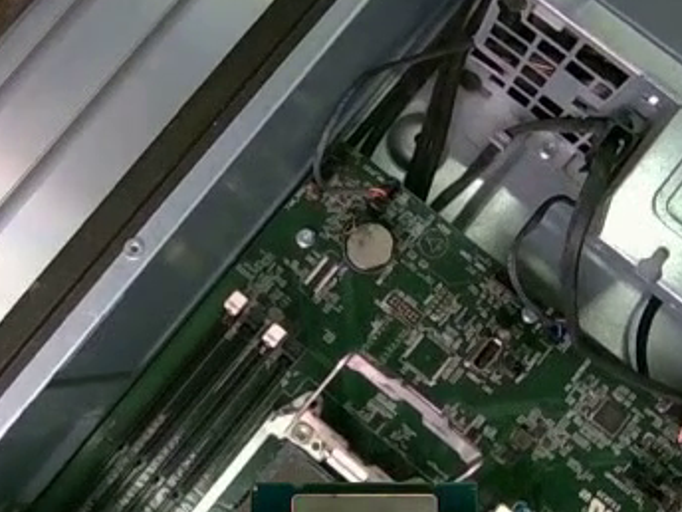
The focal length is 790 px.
Report the depth value at the spot at (x=58, y=245). Answer in cm. No need to be exact. Just the number.

36

Is it more than 68 centimetres from the camera to the spot at (x=284, y=403)? (yes/no)

No.

What is the distance between the camera and the spot at (x=230, y=495), in cm? No need to be exact. Just the number.

32

how far away is the spot at (x=30, y=120) from the camera in this shot
Answer in cm. No need to be exact. Just the number.

37

Calculate the distance from the spot at (x=359, y=477) to the spot at (x=246, y=258). Answer in cm. No need to be exact. Just the number.

10

